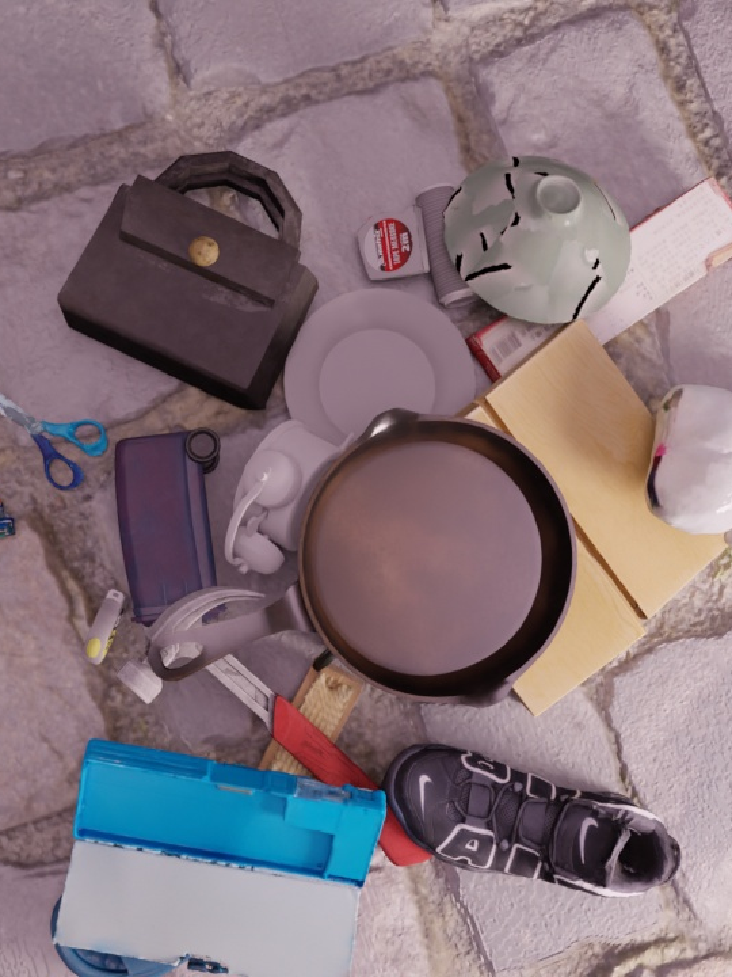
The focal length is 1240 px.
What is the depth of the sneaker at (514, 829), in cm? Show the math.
Edges: (382, 781), (678, 870)
Real size across the line of sight ≈ 25.0 cm
Size in the image = √((678 − 382)² + (870 − 781)²) = 309 px
Depth = focal length × real size ÷ size in the image = 1240 × 25.0 ÷ 309 = 100.3 cm
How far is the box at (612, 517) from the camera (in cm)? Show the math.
Edges: (475, 404), (643, 635)
Real size across the line of sight ≈ 25.0 cm
Size in the image = √((643 − 475)² + (635 − 404)²) = 286 px
Depth = focal length × real size ÷ size in the image = 1240 × 25.0 ÷ 286 = 108.4 cm
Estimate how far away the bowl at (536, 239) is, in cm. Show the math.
Edges: (444, 239), (631, 239)
Real size across the line of sight ≈ 16.3 cm
Size in the image = 631 − 444 = 187 px
Depth = focal length × real size ÷ size in the image = 1240 × 16.3 ÷ 187 = 108.1 cm
